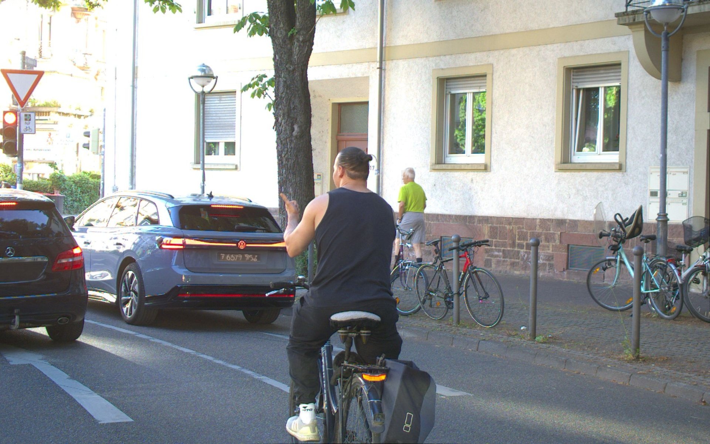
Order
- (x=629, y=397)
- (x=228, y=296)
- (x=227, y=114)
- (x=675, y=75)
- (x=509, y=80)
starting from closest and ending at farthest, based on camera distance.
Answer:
(x=629, y=397) → (x=228, y=296) → (x=675, y=75) → (x=509, y=80) → (x=227, y=114)

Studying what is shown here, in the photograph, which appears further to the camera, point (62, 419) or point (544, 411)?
point (544, 411)

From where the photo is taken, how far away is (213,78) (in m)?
23.5

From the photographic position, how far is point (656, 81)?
18854mm

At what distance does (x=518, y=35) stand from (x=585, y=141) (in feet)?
7.45

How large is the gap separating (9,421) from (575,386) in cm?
466

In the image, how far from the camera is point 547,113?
814 inches

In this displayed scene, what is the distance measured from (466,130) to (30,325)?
40.7 ft

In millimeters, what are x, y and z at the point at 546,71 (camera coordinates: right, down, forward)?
(3166, -2373, 20712)

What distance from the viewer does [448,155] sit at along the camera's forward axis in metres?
22.6

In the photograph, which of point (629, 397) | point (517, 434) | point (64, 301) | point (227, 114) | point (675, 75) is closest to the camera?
point (517, 434)

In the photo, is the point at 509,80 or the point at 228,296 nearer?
the point at 228,296

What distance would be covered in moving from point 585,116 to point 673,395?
10.6 metres

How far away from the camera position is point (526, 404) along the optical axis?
9553 millimetres

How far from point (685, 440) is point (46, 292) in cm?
619

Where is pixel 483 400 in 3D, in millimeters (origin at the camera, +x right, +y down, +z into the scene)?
(993, 1386, 9651)

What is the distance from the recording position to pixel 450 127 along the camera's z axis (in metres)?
22.6

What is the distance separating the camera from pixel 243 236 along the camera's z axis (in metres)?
14.0

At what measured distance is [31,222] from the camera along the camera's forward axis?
1198cm

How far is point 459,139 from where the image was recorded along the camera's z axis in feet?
74.3

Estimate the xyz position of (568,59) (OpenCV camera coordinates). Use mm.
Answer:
(3468, -2524, 20342)

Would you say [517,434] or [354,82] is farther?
[354,82]

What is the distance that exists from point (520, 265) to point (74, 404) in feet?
42.6
